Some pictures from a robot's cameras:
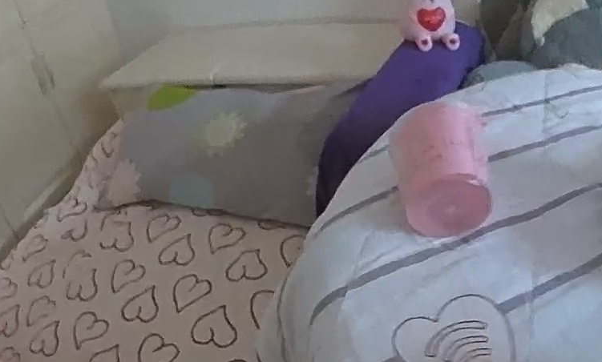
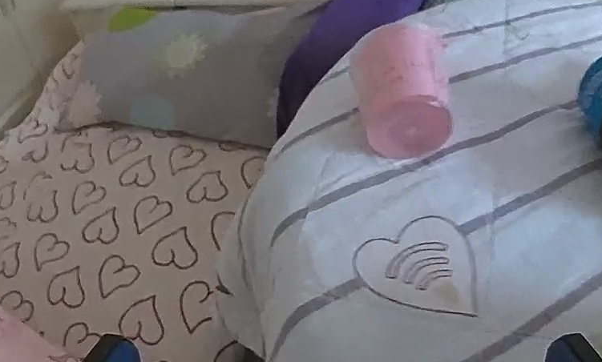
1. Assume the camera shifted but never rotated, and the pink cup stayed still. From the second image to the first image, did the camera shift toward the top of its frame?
Yes
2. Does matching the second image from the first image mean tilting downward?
Yes
